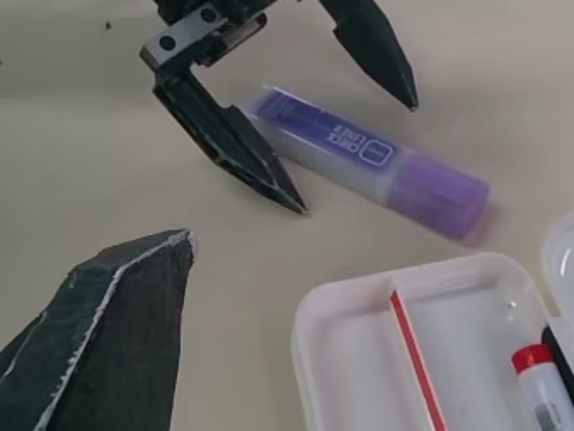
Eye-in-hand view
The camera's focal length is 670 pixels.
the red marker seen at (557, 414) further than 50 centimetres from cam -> No
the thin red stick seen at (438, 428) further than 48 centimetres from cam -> No
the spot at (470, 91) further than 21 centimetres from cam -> Yes
